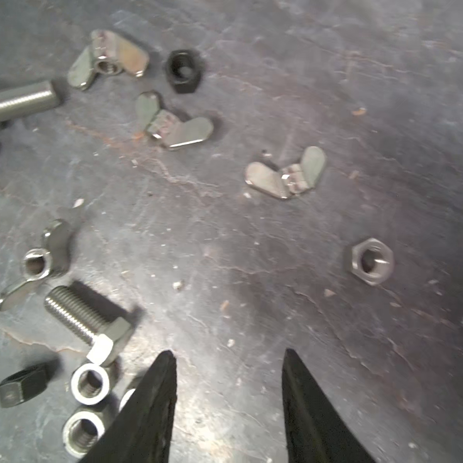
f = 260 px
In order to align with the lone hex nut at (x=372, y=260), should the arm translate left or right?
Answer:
For the lone hex nut at (x=372, y=260), it's right.
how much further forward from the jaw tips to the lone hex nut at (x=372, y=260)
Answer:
66 millimetres or so.
